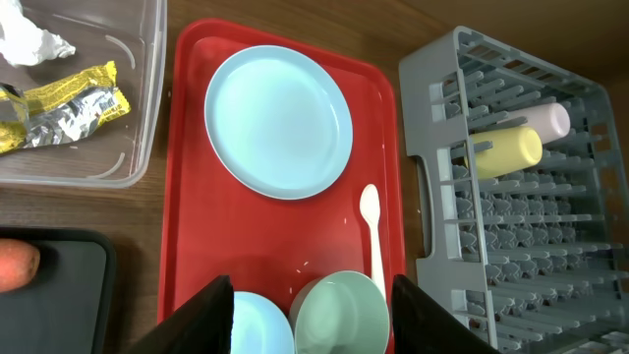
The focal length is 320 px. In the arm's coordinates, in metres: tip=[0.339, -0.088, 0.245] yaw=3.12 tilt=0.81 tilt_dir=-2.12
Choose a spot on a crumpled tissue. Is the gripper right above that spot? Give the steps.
Crumpled tissue: pixel (34, 40)
Going straight down, the gripper lands at: (193, 260)
Offset right in the picture ≈ -0.145 m
Offset up in the picture ≈ 0.177 m
Picture right, in the arm's axes = (cos(yaw), sin(yaw)) = (cos(3.12), sin(3.12)) = (-1.000, 0.022)
Picture up, in the arm's axes = (-sin(yaw), cos(yaw)) = (-0.022, -1.000)
Move = offset right × picture right + offset up × picture up = -0.145 × (-1.000, 0.022) + 0.177 × (-0.022, -1.000) = (0.141, -0.180) m
Goal = tip + move = (0.339, -0.088) + (0.141, -0.180) = (0.480, -0.268) m
Distance to move = √(0.141² + (-0.180)²) = 0.229 m
Lined up (within 0.02 m)? 0.229 ≥ 0.02, so no
